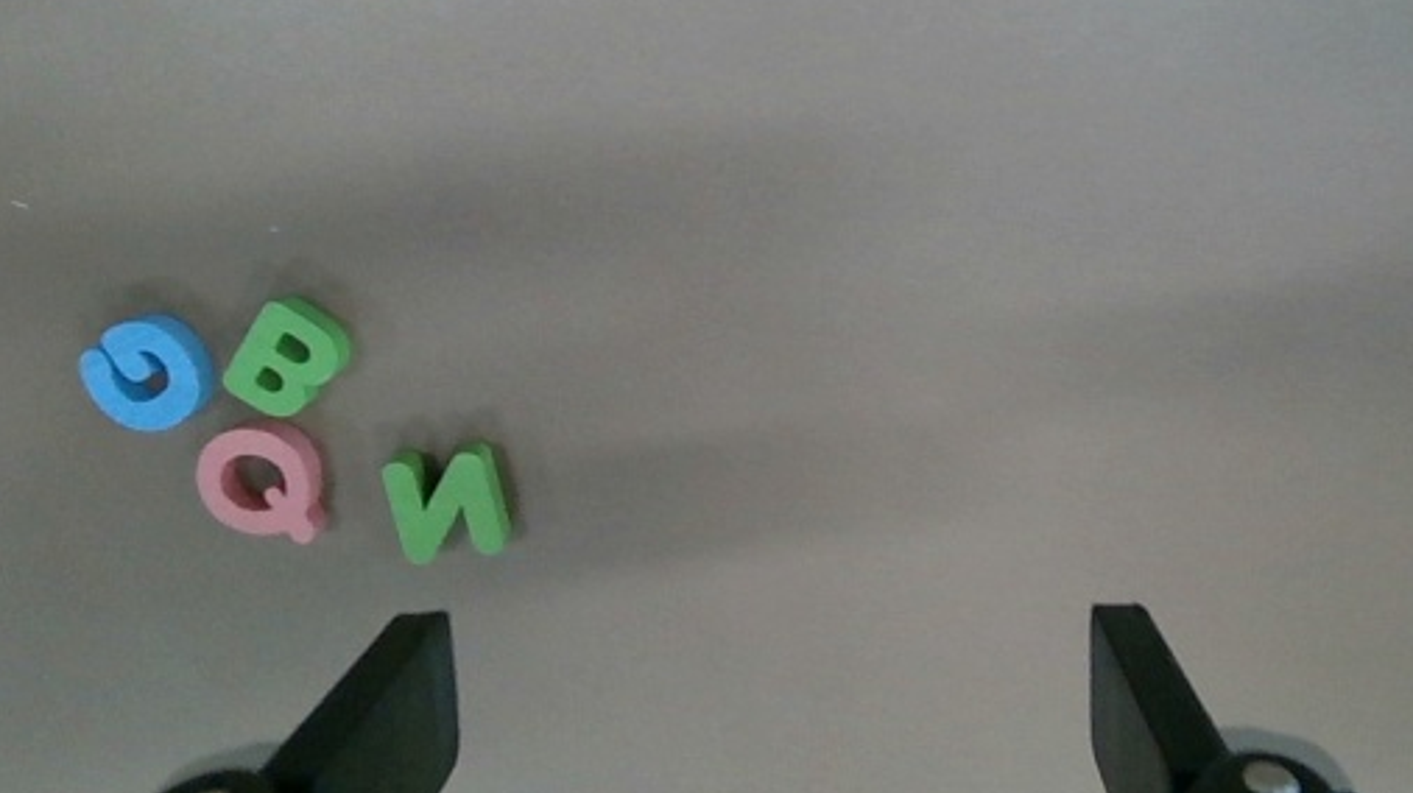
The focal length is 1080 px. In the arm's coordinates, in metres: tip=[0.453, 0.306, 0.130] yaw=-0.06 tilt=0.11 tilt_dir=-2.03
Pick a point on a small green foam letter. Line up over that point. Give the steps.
Small green foam letter: at (467, 490)
Going straight down, the gripper lands at: (820, 345)
Offset right in the image ~ -0.099 m
Offset up in the image ~ -0.039 m
Image right, in the arm's axes = (cos(yaw), sin(yaw)) = (cos(-0.06), sin(-0.06)) = (0.998, -0.060)
Image up, in the arm's axes = (-sin(yaw), cos(yaw)) = (0.060, 0.998)
Move = offset right * image right + offset up * image up = -0.099 * (0.998, -0.060) + (-0.039) * (0.060, 0.998) = (-0.101, -0.033) m
Target = tip + move = (0.453, 0.306) + (-0.101, -0.033) = (0.352, 0.273) m
Distance to move = sqrt((-0.101)**2 + (-0.033)**2) = 0.106 m
Lined up to begin with (within 0.02 m)? 0.106 >= 0.02, so no
